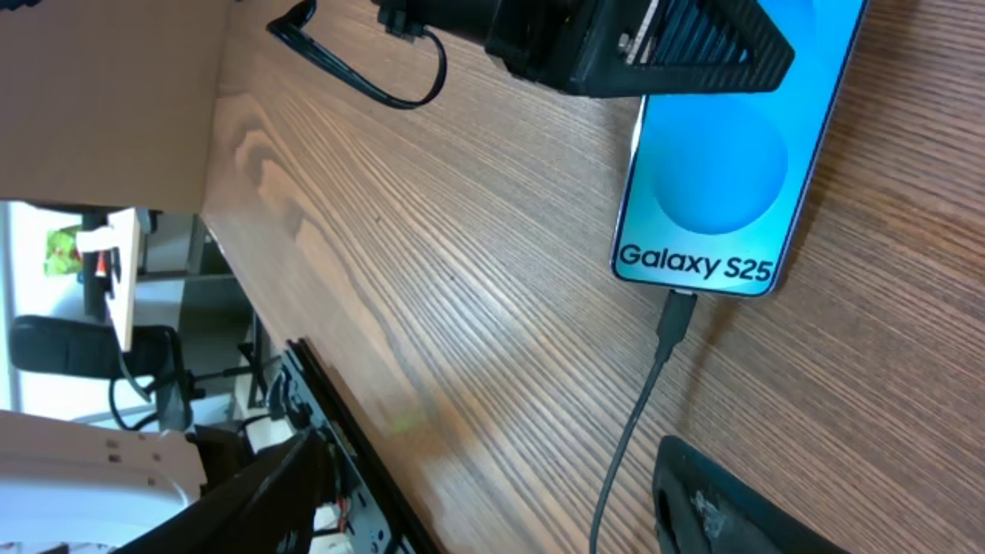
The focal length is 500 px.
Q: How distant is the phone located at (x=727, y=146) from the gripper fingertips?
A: ~157 millimetres.
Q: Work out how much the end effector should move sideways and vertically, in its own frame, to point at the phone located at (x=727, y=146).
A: 91 millimetres to the right / 37 millimetres up.
